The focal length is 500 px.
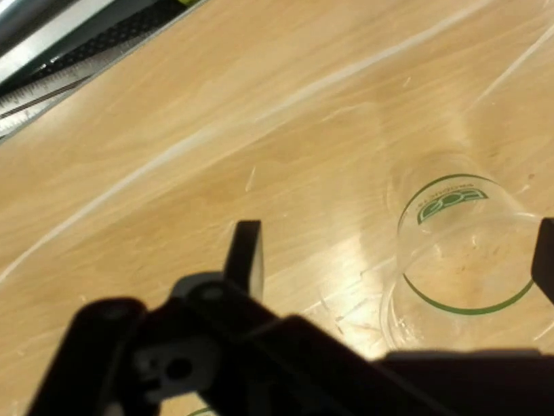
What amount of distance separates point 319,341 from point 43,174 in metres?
0.273

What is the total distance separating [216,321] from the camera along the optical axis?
0.103 meters

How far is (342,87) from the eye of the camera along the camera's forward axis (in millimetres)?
273

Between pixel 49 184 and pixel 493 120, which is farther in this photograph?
pixel 49 184

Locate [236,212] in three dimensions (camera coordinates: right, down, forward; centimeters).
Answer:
(-2.4, 0.3, 31.1)

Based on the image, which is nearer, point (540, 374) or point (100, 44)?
point (540, 374)

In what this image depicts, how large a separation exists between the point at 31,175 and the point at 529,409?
1.008ft

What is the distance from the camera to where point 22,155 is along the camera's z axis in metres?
0.310

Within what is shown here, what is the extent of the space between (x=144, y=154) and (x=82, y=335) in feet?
0.700

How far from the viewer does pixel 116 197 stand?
1.034 feet

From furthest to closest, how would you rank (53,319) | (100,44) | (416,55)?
1. (53,319)
2. (100,44)
3. (416,55)

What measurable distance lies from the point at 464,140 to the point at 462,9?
2.75 inches

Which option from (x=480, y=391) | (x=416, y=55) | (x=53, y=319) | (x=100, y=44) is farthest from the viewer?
(x=53, y=319)

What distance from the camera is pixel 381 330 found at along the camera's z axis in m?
0.339

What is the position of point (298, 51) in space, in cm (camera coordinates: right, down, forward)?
(1.2, -8.3, 26.7)

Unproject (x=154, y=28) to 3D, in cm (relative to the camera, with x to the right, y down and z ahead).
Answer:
(-6.8, -10.0, 28.9)

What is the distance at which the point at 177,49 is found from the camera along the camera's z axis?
274mm

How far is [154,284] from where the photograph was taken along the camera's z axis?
1.119 ft

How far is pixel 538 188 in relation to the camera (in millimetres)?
285

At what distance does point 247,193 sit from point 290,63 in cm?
8.2

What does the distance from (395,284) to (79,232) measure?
0.206 m

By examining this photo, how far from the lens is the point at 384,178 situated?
0.958 ft

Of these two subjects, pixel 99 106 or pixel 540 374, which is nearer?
pixel 540 374
